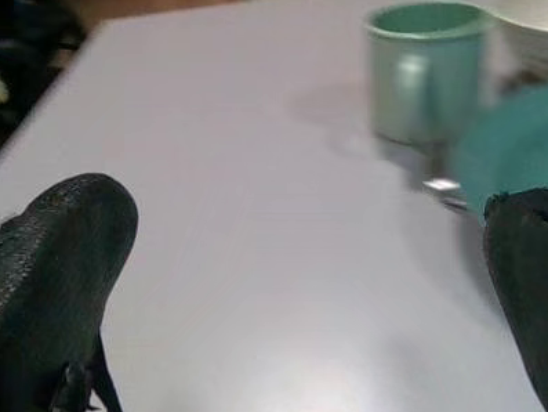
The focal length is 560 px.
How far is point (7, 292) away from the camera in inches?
2.50

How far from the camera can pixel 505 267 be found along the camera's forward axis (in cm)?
9.5

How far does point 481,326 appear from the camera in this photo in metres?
0.25

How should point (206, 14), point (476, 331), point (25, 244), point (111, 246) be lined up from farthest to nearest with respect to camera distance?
1. point (206, 14)
2. point (476, 331)
3. point (111, 246)
4. point (25, 244)

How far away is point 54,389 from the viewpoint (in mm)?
70

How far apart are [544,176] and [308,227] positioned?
134mm

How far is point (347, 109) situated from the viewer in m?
0.43

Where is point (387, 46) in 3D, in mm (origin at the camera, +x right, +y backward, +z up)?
(70, -341, 98)

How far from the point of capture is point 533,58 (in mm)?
373

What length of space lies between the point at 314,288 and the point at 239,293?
0.04 m

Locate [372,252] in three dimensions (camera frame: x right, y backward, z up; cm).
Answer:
(5.1, -29.6, -2.4)

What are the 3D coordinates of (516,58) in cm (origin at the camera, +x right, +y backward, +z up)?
(17.3, -39.4, 10.5)

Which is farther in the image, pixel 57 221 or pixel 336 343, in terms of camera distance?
pixel 336 343

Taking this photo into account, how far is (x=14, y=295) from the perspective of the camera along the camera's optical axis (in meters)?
0.06

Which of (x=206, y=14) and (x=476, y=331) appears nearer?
(x=476, y=331)

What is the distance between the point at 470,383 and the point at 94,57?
562 mm

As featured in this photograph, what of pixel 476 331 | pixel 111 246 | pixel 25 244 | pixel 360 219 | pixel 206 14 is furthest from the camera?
pixel 206 14

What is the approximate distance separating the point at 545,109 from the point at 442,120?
0.201 ft

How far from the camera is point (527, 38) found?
14.19 inches

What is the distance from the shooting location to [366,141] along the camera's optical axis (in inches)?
15.24

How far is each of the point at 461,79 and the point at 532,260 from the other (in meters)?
0.28

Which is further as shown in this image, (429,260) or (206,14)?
(206,14)
